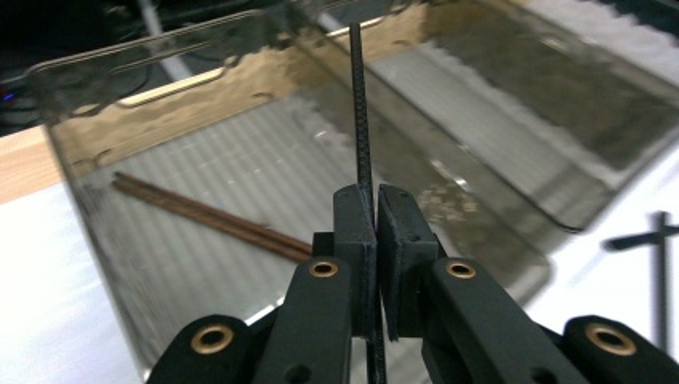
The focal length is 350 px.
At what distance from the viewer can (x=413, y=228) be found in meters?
0.081

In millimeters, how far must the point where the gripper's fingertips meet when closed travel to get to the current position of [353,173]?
156

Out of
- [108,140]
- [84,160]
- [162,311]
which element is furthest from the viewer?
[108,140]

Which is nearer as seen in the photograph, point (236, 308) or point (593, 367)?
point (593, 367)

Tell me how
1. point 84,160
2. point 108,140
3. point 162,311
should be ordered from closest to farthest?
point 162,311
point 84,160
point 108,140

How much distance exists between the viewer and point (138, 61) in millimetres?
241

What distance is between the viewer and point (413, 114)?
0.685ft

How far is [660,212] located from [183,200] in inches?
14.32

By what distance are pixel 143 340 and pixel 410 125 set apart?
0.176 metres

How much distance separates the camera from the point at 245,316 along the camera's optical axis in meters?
0.202

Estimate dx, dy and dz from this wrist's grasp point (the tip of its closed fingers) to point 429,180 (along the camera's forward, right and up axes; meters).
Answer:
(0.079, 0.041, 0.014)

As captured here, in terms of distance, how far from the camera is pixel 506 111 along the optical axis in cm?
32.8

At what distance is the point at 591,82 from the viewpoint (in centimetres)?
27.2

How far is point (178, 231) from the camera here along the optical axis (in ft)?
0.752

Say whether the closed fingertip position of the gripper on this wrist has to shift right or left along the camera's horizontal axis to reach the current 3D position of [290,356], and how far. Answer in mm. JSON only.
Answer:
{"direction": "left", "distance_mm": 17}

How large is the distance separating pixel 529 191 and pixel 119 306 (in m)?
0.278

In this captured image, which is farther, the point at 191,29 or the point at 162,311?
the point at 191,29

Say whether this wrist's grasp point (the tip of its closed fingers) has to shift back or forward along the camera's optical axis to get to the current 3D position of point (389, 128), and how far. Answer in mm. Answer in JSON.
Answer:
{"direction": "forward", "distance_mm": 87}

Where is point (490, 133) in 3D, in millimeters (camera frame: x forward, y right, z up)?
(310, 135, 53)

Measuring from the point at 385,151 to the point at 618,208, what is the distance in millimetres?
204

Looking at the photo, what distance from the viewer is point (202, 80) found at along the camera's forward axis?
10.81 inches

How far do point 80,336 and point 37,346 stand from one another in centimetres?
2.0

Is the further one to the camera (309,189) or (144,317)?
(309,189)

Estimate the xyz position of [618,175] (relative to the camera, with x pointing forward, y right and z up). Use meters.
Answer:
(0.293, 0.237, 0.015)

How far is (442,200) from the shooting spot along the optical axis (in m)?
0.192

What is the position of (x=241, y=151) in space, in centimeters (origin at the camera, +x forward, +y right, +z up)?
(27.4, -7.8, 3.2)

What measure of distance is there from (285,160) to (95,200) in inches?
4.98
